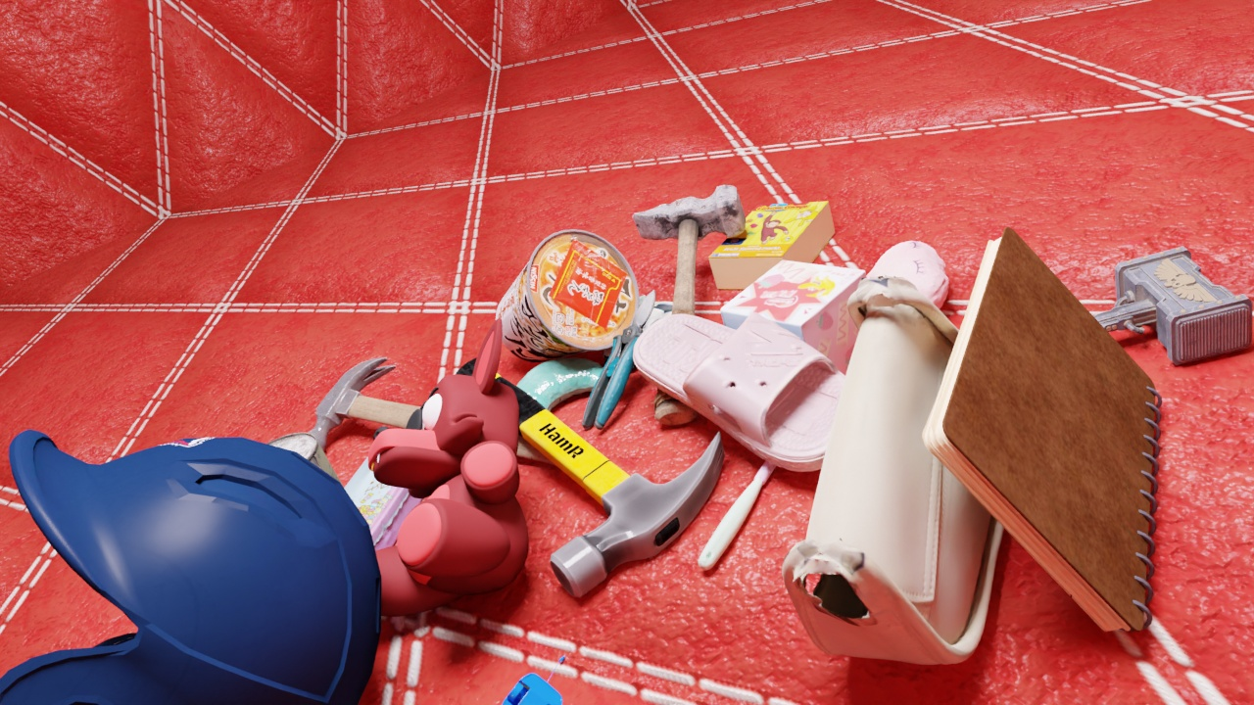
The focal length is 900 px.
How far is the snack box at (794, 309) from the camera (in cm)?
79.1
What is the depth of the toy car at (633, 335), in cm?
92.6
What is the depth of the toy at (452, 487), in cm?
68.6
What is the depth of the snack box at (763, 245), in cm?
99.3
